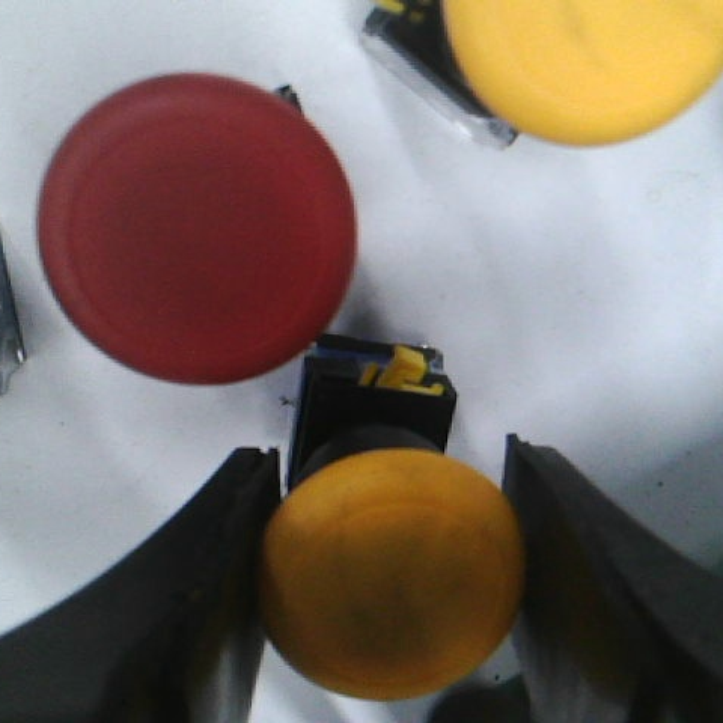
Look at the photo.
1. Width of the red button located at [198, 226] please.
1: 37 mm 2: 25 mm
1
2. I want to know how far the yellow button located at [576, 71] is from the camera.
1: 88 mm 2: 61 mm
1
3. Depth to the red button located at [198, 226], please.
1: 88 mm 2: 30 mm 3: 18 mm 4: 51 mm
1
